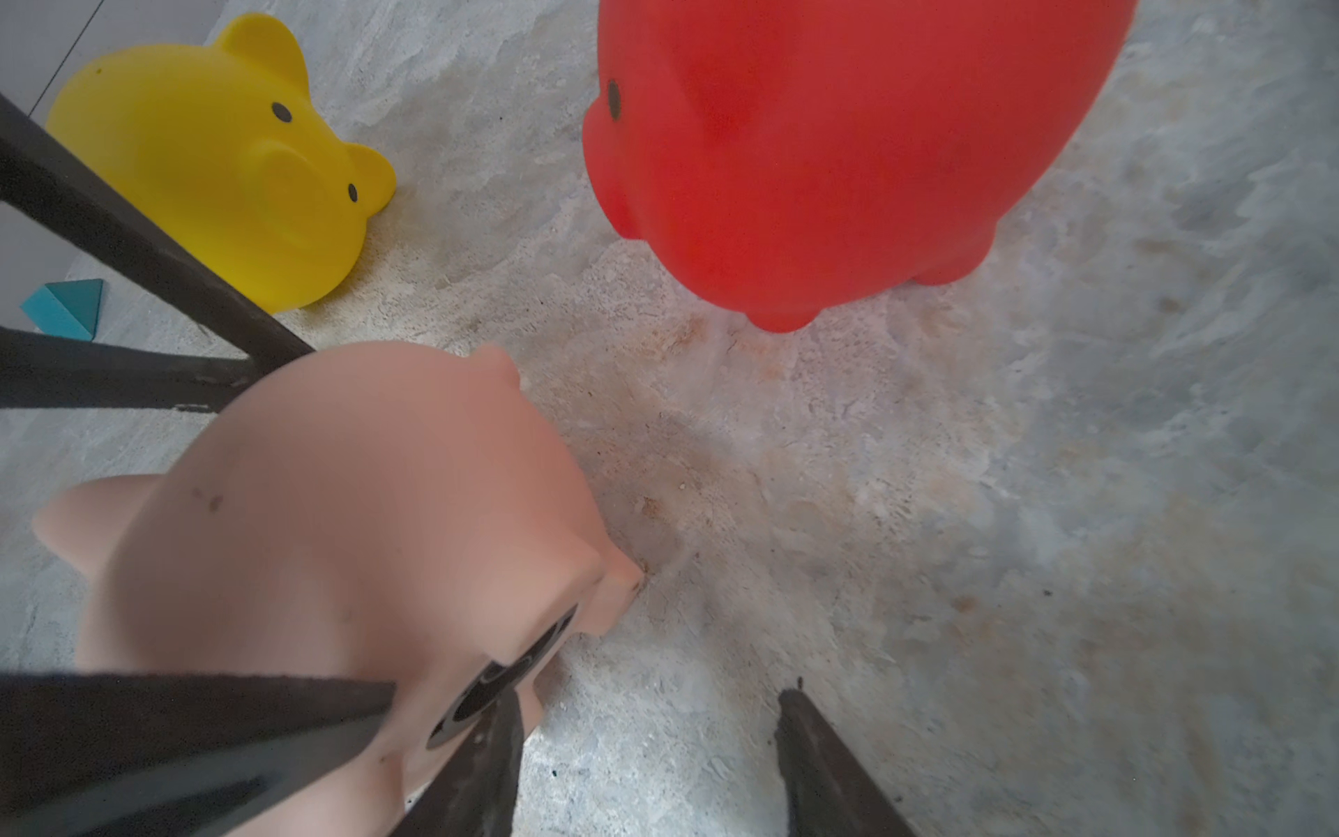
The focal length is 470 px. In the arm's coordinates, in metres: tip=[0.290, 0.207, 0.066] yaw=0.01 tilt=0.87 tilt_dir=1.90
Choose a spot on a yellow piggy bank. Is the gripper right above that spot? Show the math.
Yellow piggy bank: pixel (197, 126)
Where the gripper would land: (715, 684)
Offset right in the image ≈ -0.180 m
Offset up in the image ≈ 0.189 m
Image right, in the arm's axes = (cos(yaw), sin(yaw)) = (cos(0.01), sin(0.01)) = (1.000, 0.010)
Image up, in the arm's axes = (-sin(yaw), cos(yaw)) = (-0.010, 1.000)
Move = offset right × image right + offset up × image up = -0.180 × (1.000, 0.010) + 0.189 × (-0.010, 1.000) = (-0.182, 0.187) m
Target = tip + move = (0.290, 0.207) + (-0.182, 0.187) = (0.108, 0.394) m
Distance to move = √((-0.182)² + 0.187²) = 0.261 m
Lined up (within 0.02 m)? 0.261 ≥ 0.02, so no
